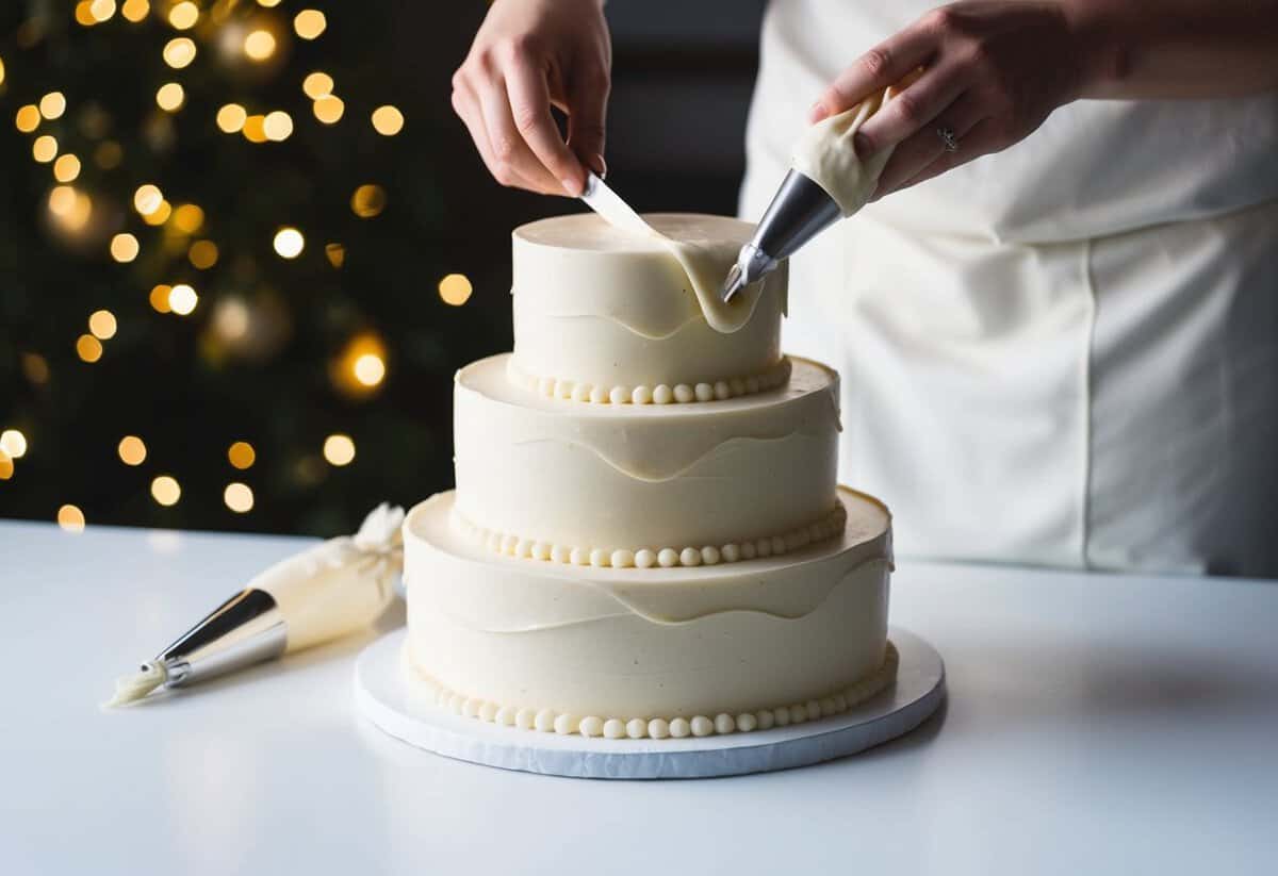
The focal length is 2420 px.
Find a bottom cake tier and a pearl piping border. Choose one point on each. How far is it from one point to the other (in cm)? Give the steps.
Bottom cake tier: at (650, 633), depth ≈ 132.1 cm
Pearl piping border: at (665, 726), depth ≈ 132.7 cm
Difference across the image ≈ 5.2 cm
Depth difference = 132.7 - 132.1 = 0.6 cm
Total distance = sqrt(difference across the image^2 + depth difference^2) = sqrt(5.2^2 + 0.6^2) = 5.2 cm
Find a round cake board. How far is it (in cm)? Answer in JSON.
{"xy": [641, 755], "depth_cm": 130.0}
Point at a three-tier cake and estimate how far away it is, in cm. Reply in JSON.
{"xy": [645, 506], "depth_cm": 133.7}
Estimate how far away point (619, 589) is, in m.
1.31
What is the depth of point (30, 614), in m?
1.56
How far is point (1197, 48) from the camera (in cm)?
147.3
